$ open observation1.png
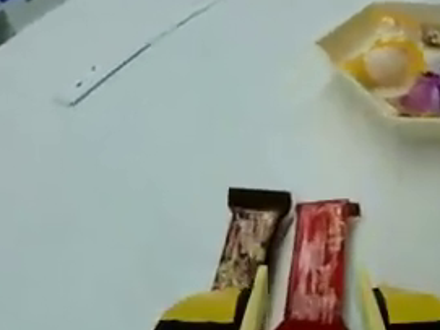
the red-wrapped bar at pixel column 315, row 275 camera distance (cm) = 15.3
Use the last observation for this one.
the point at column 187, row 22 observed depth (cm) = 45.2
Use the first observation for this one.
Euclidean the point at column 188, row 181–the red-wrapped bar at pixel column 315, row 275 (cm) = 11.5
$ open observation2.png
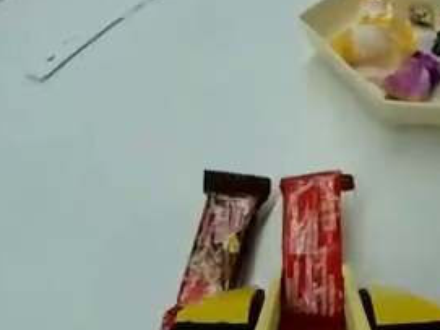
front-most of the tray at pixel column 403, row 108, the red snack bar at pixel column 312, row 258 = red snack bar
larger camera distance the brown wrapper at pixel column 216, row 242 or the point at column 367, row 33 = point at column 367, row 33
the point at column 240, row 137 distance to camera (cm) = 22.3
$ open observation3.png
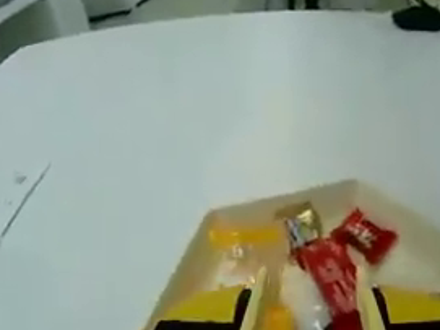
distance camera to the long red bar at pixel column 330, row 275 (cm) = 19.2
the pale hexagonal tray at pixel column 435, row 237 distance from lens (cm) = 19.0
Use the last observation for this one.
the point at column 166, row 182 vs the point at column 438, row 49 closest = point at column 166, row 182
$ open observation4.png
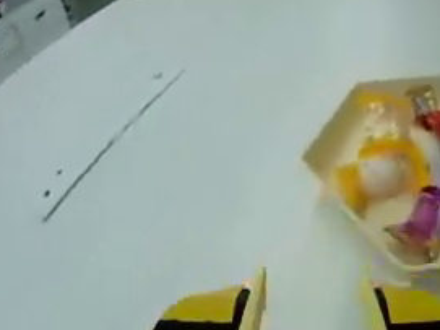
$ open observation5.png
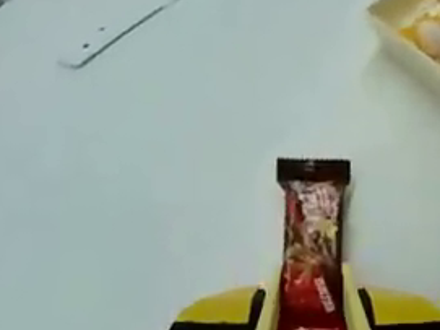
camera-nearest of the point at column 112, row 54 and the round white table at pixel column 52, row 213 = round white table at pixel column 52, row 213
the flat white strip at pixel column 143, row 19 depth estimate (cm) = 36.1
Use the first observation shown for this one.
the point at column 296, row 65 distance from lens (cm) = 30.6
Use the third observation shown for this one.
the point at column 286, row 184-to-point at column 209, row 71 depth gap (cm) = 19.0
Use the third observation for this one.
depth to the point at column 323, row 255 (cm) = 21.0
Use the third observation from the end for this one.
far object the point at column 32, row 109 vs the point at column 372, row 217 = point at column 32, row 109
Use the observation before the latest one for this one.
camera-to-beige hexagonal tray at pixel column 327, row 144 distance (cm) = 26.3
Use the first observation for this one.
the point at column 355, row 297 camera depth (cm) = 15.3
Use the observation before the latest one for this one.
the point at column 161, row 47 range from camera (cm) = 57.4
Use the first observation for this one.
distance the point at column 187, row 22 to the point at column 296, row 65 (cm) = 21.6
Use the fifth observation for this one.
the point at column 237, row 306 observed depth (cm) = 9.5
